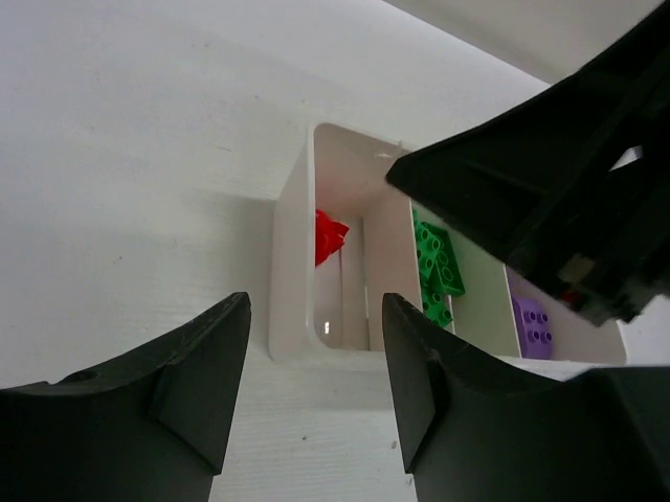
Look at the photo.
> Relative to the gripper, how far over to the left or right is the purple lego at pixel (531, 324)?
169 millimeters right or so.
> How far must the arm move sideways so the gripper is aligned with the tray at pixel (293, 261)?
Estimate: 19 millimeters left.
> how far in front of the tool tip is the red legos at pixel (330, 235), along the approach
Close to 122 millimeters.
> How much farther forward along the tool axis is the purple lego at pixel (531, 324) than the fingertips?
89 millimeters forward.
> Give me the range from the camera to the tray at pixel (293, 261).
Roughly 232 millimeters from the viewpoint.
